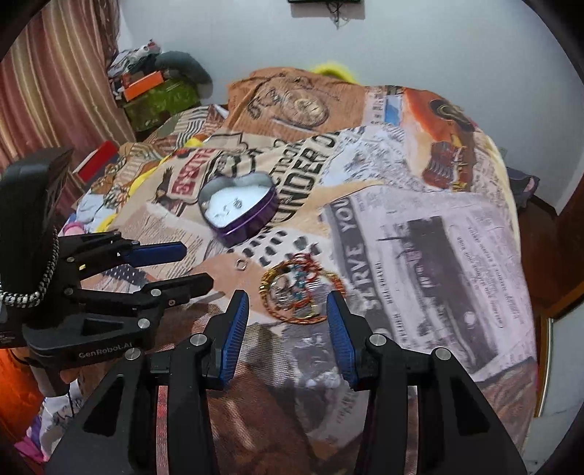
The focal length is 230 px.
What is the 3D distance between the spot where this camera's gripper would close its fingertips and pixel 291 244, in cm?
8.1

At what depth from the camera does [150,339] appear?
3.78 inches

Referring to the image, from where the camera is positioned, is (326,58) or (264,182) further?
(326,58)

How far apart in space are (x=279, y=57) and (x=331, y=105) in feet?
3.128

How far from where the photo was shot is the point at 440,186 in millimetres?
281

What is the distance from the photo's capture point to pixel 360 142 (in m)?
0.357

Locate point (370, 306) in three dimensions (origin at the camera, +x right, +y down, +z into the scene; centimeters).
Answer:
(6.7, 5.0, 16.2)

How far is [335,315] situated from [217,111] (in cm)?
104.3

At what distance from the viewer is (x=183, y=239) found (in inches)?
10.75

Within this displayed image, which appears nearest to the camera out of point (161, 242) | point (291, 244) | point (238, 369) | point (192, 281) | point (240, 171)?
point (238, 369)

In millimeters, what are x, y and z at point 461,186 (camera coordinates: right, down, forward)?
(313, -97, 298)

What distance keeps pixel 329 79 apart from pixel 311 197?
0.568m

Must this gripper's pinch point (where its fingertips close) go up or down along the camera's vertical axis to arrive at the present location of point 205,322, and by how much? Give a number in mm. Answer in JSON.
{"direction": "down", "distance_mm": 24}

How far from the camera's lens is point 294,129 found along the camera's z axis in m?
0.504

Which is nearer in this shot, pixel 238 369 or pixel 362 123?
pixel 238 369

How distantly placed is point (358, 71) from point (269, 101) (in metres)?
0.923

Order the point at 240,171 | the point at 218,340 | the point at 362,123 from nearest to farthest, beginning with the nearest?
the point at 218,340 < the point at 240,171 < the point at 362,123

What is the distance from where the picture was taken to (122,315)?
104mm

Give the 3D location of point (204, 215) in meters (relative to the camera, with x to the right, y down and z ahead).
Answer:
(-0.096, -0.032, 0.256)

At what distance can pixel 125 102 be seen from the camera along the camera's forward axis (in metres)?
1.098

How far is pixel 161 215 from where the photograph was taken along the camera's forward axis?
30.1cm

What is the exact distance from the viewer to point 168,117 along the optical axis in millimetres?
1024

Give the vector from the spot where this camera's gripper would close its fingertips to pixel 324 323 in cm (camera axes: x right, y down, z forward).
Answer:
(2.8, 2.3, 2.5)

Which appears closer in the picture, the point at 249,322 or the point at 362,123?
the point at 249,322

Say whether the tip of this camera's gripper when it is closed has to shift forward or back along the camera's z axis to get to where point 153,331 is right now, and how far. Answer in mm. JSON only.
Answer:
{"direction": "back", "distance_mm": 30}

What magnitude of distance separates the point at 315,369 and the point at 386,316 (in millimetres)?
70

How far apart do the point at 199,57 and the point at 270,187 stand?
1.690 m
